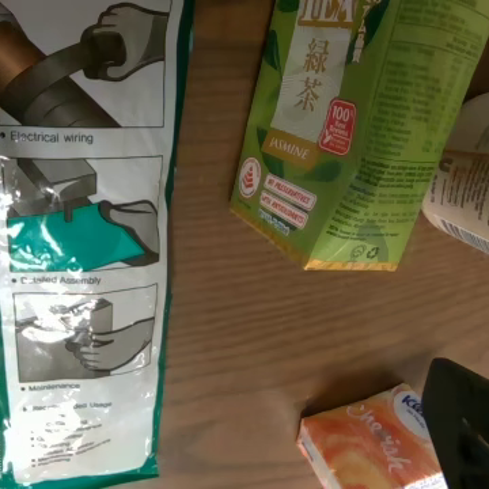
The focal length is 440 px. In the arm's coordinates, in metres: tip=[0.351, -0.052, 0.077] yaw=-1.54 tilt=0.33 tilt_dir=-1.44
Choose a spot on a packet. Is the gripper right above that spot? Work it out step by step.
Packet: at (368, 60)
Spot straight below the gripper: (127, 265)
Offset right in the image ~ 0.060 m
Offset up in the image ~ 0.069 m
Image right, in the arm's axes = (cos(yaw), sin(yaw)) = (cos(-1.54), sin(-1.54)) = (0.031, -1.000)
Image up, in the arm's axes = (-sin(yaw), cos(yaw)) = (1.000, 0.031)
Move = offset right * image right + offset up * image up = 0.060 * (0.031, -1.000) + 0.069 * (1.000, 0.031) = (0.071, -0.058) m
New position = tip + move = (0.351, -0.052) + (0.071, -0.058) = (0.422, -0.110) m
Length of the move = sqrt(0.071**2 + (-0.058)**2) = 0.092 m
Lined up (within 0.02 m)? 0.092 >= 0.02, so no
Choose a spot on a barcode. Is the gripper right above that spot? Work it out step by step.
Barcode: at (481, 243)
Spot straight below the gripper: (127, 265)
Offset right in the image ~ 0.136 m
Offset up in the image ~ 0.002 m
Image right, in the arm's axes = (cos(yaw), sin(yaw)) = (cos(-1.54), sin(-1.54)) = (0.031, -1.000)
Image up, in the arm's axes = (-sin(yaw), cos(yaw)) = (1.000, 0.031)
Move = offset right * image right + offset up * image up = 0.136 * (0.031, -1.000) + 0.002 * (1.000, 0.031) = (0.006, -0.136) m
New position = tip + move = (0.351, -0.052) + (0.006, -0.136) = (0.357, -0.188) m
Length of the move = sqrt(0.006**2 + (-0.136)**2) = 0.136 m
Lined up (within 0.02 m)? 0.136 >= 0.02, so no
